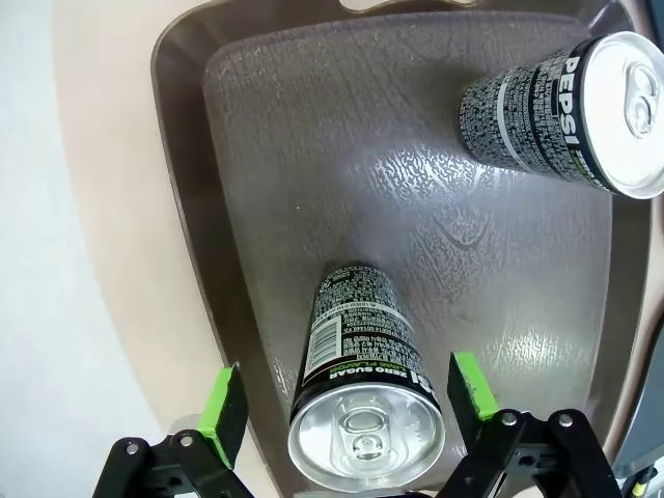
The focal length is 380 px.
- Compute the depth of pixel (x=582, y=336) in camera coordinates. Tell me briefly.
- The camera is 236 mm from pixel (x=582, y=336).
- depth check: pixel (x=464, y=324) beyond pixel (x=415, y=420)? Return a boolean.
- true
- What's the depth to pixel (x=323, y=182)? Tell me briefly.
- It's roughly 204 mm from the lens.
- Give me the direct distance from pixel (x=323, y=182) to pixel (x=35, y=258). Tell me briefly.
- roughly 225 mm
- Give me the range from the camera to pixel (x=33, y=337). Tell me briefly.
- 247 mm from the camera.
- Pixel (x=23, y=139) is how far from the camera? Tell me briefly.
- Pixel (x=23, y=139) sits about 196 mm away.
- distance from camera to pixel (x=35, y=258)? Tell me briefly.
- Around 224 mm.
